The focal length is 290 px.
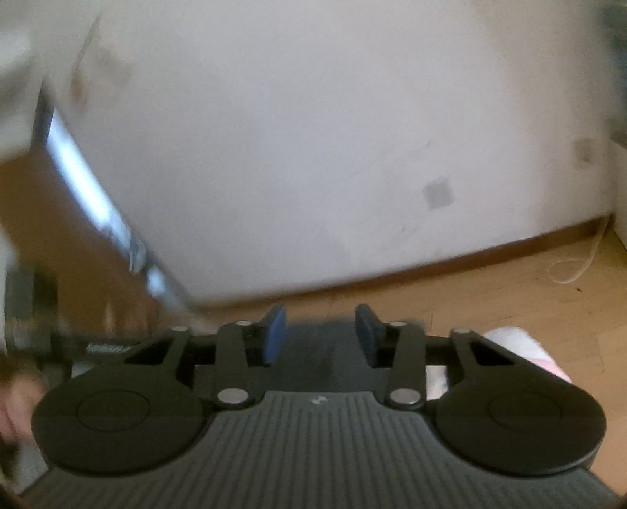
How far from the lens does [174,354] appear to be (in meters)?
0.07

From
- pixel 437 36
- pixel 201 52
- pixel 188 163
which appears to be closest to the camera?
pixel 437 36

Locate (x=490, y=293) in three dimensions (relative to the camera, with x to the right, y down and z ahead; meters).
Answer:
(0.587, 0.163, 0.871)

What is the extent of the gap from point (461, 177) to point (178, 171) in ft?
3.69

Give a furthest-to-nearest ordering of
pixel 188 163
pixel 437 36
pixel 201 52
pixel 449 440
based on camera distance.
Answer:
pixel 188 163
pixel 201 52
pixel 437 36
pixel 449 440

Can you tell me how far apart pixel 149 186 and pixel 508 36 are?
159.0 centimetres

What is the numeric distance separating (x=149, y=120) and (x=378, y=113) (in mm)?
954

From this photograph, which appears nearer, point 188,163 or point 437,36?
point 437,36

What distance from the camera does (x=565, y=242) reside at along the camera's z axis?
775 mm

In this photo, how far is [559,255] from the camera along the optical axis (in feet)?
2.50

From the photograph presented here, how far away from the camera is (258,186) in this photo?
1.09m

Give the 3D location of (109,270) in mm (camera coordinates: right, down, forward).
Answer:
(-1569, 181, 1790)

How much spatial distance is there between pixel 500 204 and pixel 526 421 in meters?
0.96

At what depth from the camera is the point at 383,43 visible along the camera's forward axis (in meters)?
0.64

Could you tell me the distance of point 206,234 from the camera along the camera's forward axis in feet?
4.50

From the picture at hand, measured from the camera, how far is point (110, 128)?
112.7 cm

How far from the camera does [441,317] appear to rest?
929 mm

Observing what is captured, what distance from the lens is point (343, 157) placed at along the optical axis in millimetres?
912

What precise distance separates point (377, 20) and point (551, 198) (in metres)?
0.76

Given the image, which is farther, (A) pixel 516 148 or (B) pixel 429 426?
(A) pixel 516 148

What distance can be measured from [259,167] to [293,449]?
106.2cm

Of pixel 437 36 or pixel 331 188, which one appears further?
pixel 331 188

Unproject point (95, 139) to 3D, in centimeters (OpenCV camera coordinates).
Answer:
(-125.2, -60.2, 120.9)
